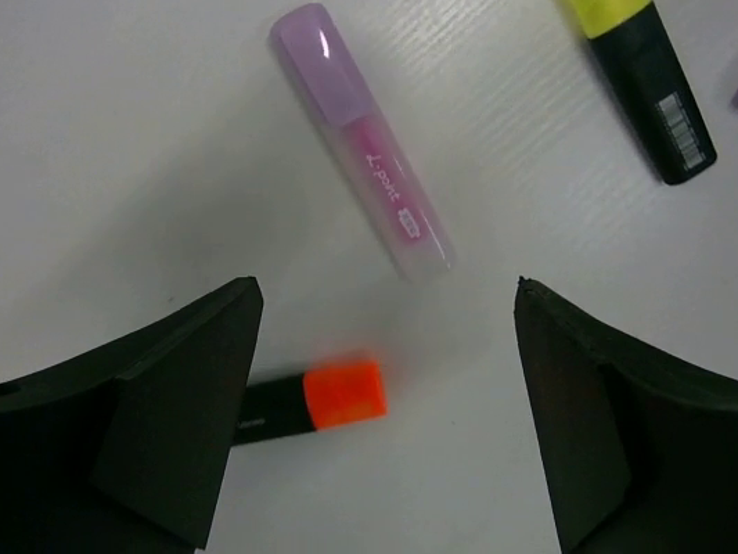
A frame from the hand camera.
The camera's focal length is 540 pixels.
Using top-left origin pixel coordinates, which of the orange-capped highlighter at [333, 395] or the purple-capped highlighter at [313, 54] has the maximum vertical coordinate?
the orange-capped highlighter
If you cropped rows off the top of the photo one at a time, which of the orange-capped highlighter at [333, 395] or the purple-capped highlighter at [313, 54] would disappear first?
the purple-capped highlighter
